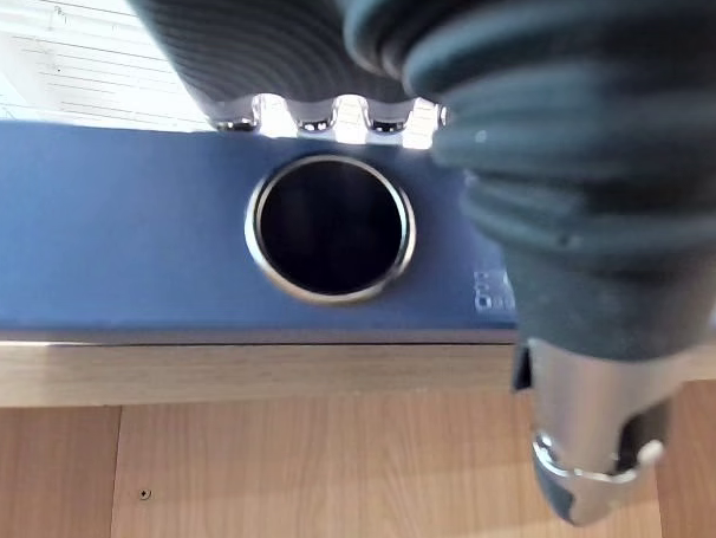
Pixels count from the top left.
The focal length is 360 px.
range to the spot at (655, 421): 6.1 centimeters
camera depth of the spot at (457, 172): 9.6 centimeters
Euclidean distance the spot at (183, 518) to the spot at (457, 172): 34.8 centimeters
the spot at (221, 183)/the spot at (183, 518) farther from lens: the spot at (183, 518)
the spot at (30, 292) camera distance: 7.8 centimeters
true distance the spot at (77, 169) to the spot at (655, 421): 12.4 centimeters
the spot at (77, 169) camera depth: 7.8 centimeters
